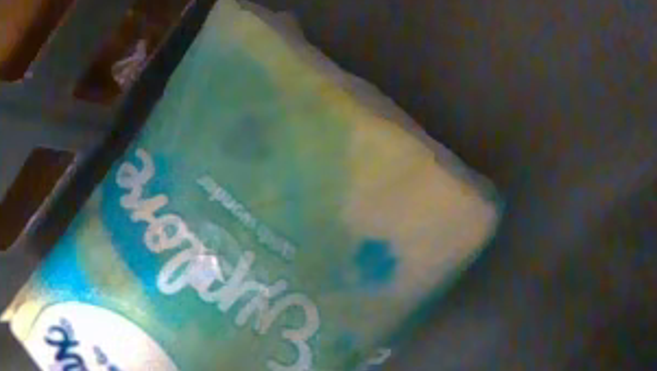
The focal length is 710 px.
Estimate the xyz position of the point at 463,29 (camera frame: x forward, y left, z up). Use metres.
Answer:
(0.124, -0.022, 0.026)

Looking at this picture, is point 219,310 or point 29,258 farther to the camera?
point 29,258

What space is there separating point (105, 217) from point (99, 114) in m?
0.024

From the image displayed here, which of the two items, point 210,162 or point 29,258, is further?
point 29,258

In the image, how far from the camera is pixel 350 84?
11.5 cm

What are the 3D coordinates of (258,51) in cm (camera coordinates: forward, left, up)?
(11.4, 1.2, 2.2)

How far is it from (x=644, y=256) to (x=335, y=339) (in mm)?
48

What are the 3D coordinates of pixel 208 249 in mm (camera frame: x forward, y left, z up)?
(116, 20, -11)

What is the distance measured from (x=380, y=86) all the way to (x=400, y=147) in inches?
0.88

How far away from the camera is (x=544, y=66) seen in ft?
0.395

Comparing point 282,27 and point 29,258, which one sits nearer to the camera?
point 282,27

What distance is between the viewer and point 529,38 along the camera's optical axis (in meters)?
0.121

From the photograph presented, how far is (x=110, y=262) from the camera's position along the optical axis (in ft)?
0.404

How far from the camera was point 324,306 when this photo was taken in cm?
11.3

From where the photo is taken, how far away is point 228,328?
0.116 meters

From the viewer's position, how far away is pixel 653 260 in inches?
4.62

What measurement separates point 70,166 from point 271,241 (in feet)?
0.179

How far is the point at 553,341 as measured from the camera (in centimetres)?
12.2

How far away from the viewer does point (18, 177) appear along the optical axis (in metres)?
0.132

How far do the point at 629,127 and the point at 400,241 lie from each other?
0.127ft

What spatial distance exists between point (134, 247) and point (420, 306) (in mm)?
49
